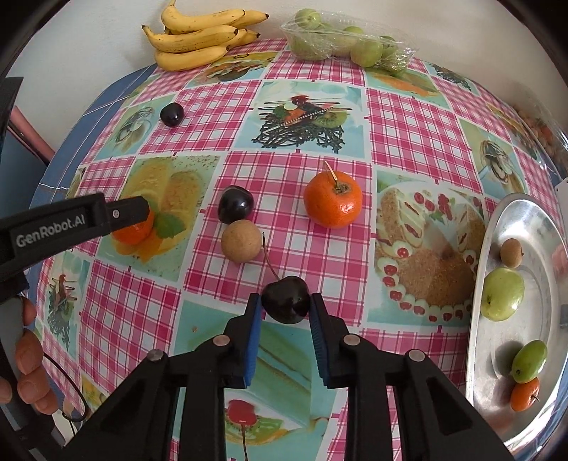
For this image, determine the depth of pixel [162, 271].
0.148 m
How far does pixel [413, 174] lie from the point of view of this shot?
0.152 m
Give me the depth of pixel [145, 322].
0.136 m
